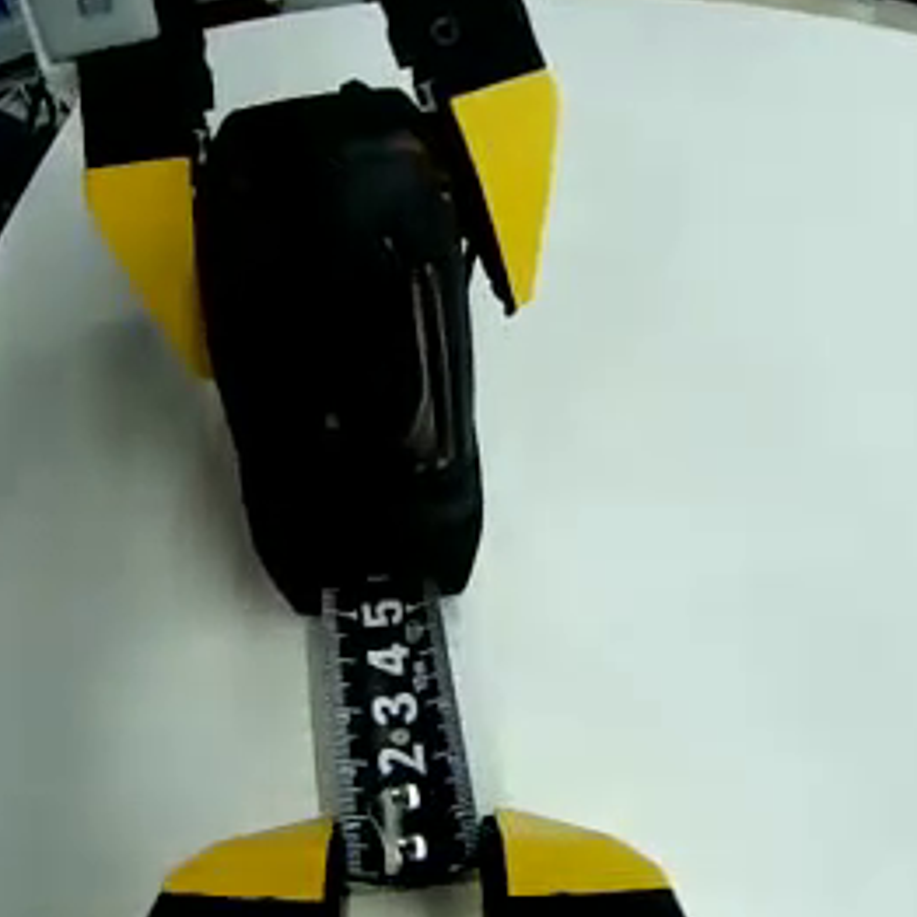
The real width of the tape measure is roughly 23 mm.
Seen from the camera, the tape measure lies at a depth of 115 mm.
